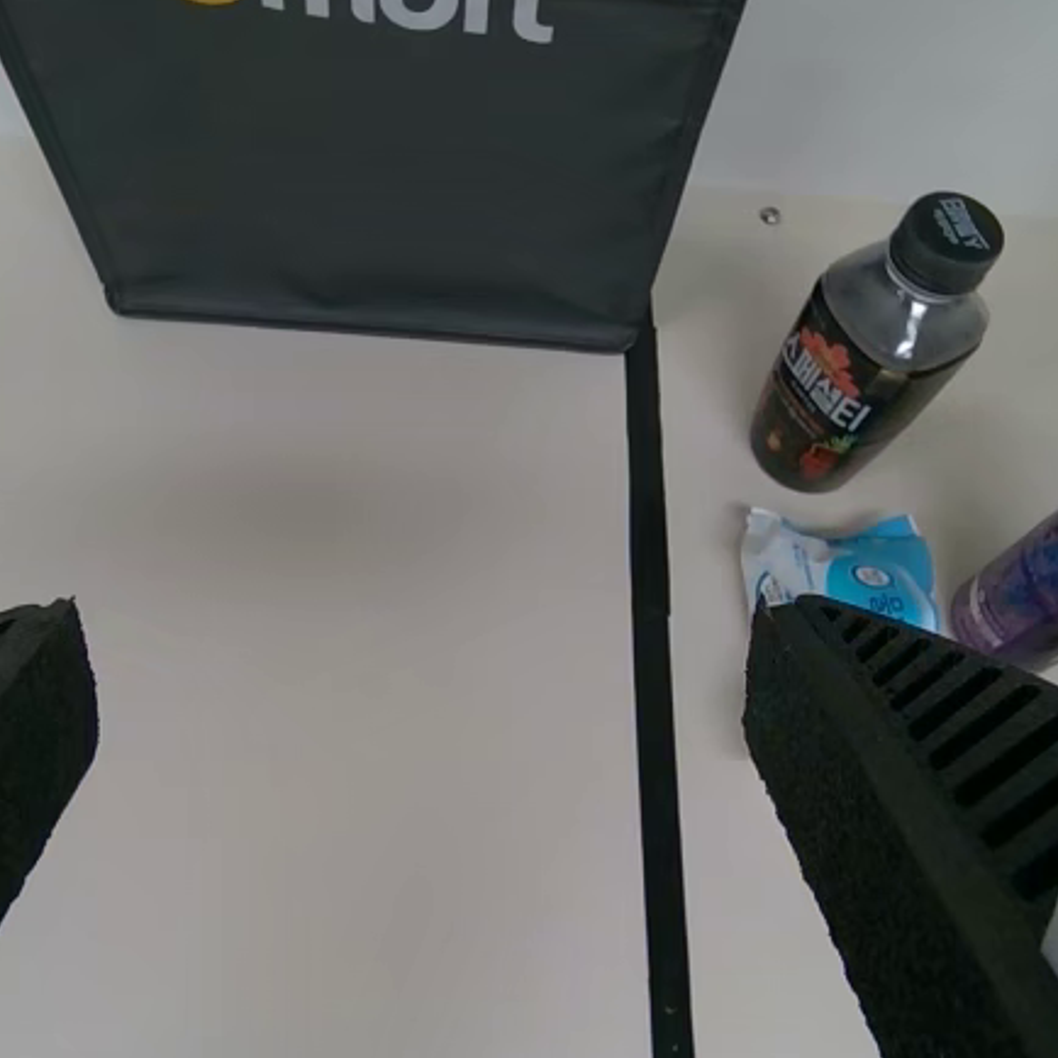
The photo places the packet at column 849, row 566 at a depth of forty-three centimetres.
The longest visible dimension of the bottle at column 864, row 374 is sixteen centimetres.
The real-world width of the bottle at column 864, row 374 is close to eight centimetres.
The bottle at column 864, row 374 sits forty-two centimetres from the camera.
